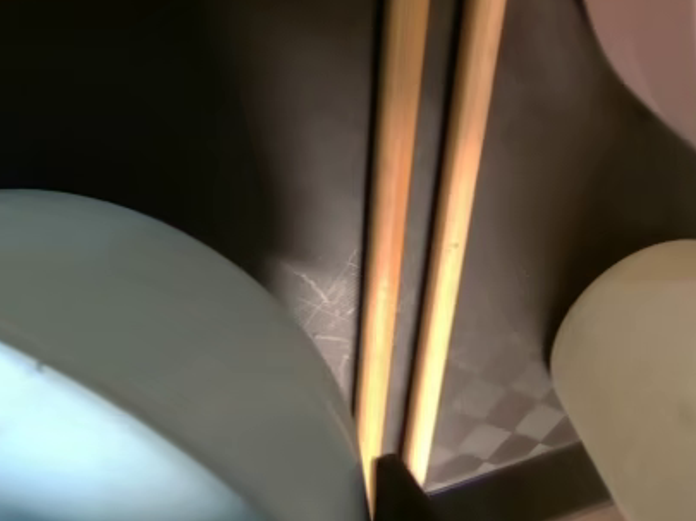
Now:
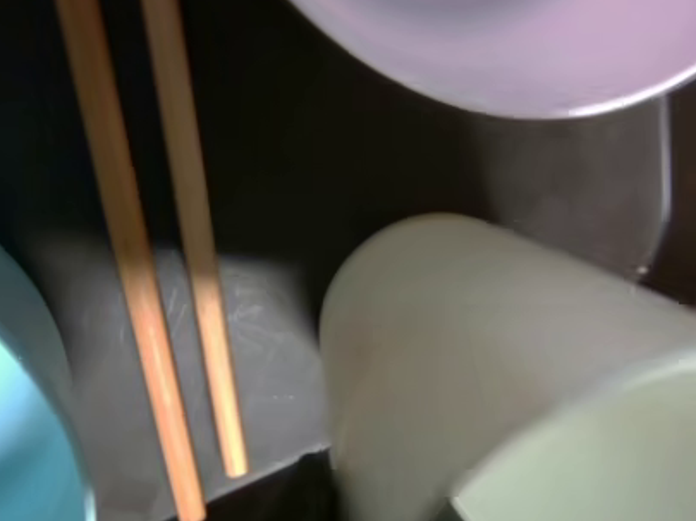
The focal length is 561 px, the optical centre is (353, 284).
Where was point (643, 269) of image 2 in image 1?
out of view
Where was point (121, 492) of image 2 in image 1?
hidden
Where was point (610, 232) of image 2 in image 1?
out of view
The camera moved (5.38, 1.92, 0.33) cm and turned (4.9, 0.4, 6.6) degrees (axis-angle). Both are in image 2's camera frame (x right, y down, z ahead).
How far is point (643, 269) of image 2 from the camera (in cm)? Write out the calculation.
In image 1: out of view, so can't triangulate
Depth ≈ 17.0 cm
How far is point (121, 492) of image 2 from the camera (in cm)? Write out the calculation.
In image 1: hidden, so can't triangulate
Depth ≈ 14.9 cm
